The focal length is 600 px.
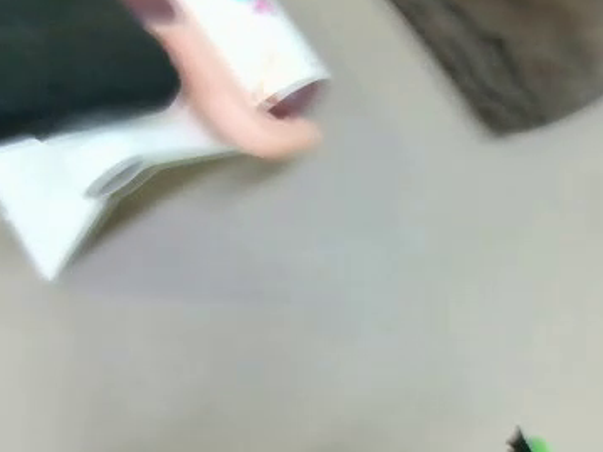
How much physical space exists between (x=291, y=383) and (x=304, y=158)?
4.15 inches

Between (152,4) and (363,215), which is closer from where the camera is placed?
(152,4)

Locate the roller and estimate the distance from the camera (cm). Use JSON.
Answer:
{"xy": [225, 21], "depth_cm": 22.6}

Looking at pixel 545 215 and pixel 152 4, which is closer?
pixel 152 4

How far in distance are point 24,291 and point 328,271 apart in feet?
0.473

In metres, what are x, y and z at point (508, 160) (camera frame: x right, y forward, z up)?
(0.105, 0.297, 0.035)

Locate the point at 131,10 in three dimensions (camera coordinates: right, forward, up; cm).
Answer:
(-5.7, 19.3, 7.4)

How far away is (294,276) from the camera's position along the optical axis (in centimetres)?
27.8

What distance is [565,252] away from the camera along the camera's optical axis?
0.293 meters

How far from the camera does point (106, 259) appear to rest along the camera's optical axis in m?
0.271

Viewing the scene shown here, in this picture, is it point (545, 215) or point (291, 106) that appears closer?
point (291, 106)

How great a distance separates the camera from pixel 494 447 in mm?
276

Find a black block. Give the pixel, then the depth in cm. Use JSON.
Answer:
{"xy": [15, 37], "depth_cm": 15.0}

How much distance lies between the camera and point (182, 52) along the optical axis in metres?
0.216

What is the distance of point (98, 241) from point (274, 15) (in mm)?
128

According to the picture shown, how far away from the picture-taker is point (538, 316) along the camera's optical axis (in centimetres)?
28.7

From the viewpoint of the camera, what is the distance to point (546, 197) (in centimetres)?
29.6

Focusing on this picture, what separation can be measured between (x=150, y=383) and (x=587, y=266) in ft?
0.747

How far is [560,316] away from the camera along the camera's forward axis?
28.9 cm

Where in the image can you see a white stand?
(66, 189)
